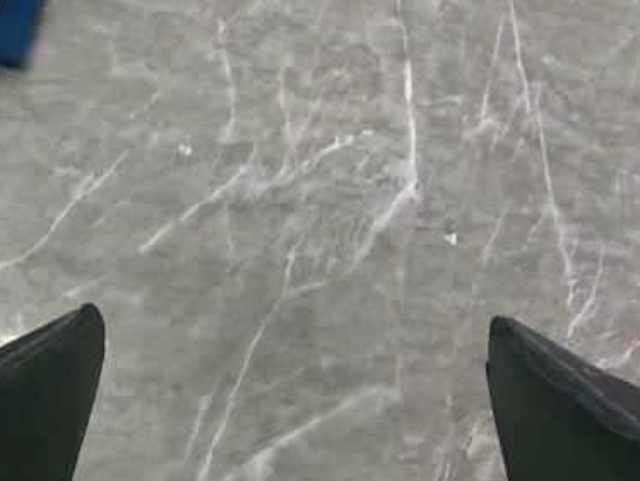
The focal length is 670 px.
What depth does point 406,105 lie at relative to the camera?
453 mm

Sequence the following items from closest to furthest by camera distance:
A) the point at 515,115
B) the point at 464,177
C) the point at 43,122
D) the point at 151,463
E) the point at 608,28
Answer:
1. the point at 151,463
2. the point at 43,122
3. the point at 464,177
4. the point at 515,115
5. the point at 608,28

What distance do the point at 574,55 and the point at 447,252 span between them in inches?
8.41

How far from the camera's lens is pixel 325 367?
0.38 m

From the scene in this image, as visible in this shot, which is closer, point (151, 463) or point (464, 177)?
point (151, 463)

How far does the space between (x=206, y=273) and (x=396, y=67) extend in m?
0.20

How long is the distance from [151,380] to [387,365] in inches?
5.37

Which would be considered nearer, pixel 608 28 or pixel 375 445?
pixel 375 445

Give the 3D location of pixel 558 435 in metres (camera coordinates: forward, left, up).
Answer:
(0.104, -0.037, -0.031)

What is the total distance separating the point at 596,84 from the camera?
0.53 metres

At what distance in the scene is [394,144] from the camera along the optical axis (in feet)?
1.45

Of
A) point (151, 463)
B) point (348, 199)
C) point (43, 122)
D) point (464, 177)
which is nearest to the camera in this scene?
point (151, 463)

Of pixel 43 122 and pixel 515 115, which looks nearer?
pixel 43 122

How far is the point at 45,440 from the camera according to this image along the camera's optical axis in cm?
11.9

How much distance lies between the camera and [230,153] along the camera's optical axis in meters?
0.40

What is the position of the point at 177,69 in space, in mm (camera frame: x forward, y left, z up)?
(401, 85, 102)

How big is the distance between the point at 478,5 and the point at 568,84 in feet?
0.30

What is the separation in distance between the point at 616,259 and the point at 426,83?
187 mm

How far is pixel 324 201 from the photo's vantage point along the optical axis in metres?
0.41

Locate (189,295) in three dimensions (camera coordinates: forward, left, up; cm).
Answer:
(36.5, 7.1, -3.0)

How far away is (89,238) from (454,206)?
0.23m

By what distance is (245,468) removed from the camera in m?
0.35

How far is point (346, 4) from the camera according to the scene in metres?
0.46
